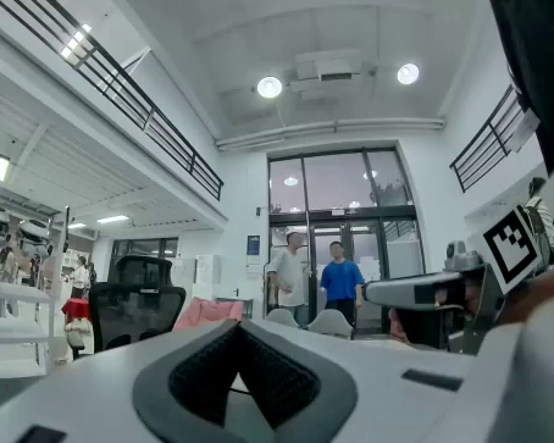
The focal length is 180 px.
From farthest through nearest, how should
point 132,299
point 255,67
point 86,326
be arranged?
point 255,67
point 86,326
point 132,299

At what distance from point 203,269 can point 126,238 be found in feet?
10.614

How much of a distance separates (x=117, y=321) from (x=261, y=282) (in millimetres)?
3283

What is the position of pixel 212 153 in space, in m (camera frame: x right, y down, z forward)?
(-1.580, -1.778, 4.417)

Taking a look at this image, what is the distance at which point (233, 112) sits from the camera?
15.226ft

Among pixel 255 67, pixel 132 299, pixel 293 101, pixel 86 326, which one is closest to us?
pixel 132 299

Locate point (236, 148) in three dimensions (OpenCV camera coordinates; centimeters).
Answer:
(-103.1, -196.3, 469.2)

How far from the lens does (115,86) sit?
1610mm

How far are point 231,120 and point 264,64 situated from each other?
1.842 m

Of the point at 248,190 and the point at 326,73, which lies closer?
the point at 326,73

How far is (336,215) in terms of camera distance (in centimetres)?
431.9

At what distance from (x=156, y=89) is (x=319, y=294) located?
201.59 inches

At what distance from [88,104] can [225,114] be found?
3956mm

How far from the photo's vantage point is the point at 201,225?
4282mm

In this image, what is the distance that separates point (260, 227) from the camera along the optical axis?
413.8 centimetres

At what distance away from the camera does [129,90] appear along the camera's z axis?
72.98 inches

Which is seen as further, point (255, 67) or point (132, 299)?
point (255, 67)

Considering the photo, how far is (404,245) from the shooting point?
4.050 metres

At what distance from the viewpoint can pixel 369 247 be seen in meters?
4.134

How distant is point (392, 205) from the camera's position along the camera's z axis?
4.353 m

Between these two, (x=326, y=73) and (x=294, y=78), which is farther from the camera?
(x=294, y=78)

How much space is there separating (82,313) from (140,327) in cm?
351.2

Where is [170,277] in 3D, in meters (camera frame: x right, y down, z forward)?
(-0.585, 0.313, 0.889)
